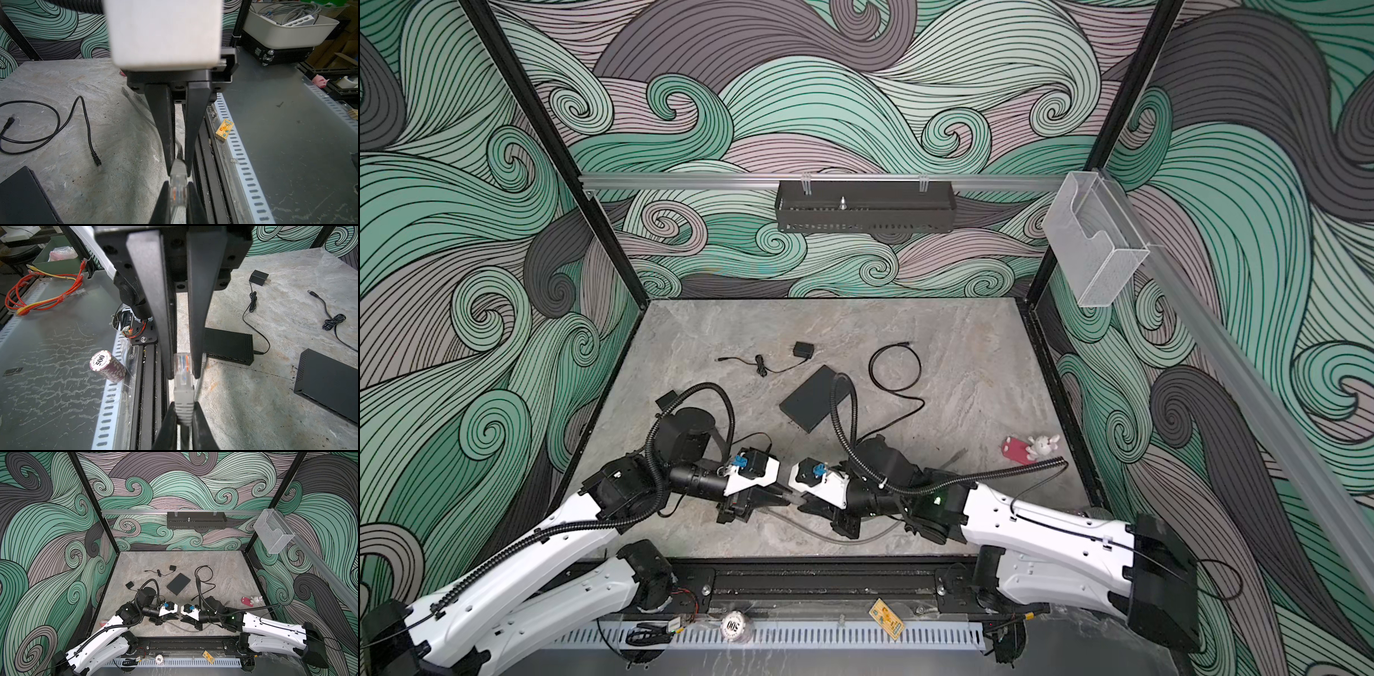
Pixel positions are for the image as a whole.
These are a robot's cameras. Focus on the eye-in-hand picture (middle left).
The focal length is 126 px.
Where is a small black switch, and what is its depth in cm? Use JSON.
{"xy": [228, 344], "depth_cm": 29.7}
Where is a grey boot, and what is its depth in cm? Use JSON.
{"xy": [183, 400], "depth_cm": 7.7}
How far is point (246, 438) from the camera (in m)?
0.224
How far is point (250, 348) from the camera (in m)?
0.287
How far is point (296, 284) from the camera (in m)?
0.436
